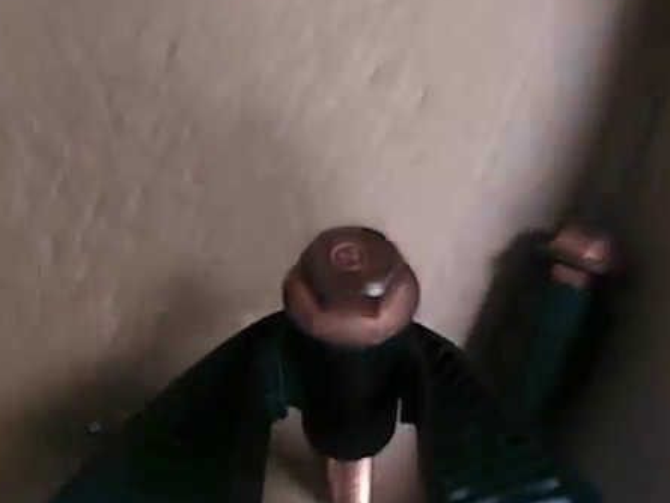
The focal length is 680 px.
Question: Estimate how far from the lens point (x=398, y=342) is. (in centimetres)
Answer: 11.4 cm

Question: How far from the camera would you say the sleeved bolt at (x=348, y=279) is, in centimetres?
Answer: 10.6 cm

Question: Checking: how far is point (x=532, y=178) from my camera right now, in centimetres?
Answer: 15.7 cm

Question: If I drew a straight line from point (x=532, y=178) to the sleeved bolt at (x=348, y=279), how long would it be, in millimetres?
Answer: 70 mm

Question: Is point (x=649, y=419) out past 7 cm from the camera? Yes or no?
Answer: yes

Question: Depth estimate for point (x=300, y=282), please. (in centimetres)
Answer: 11.0 cm

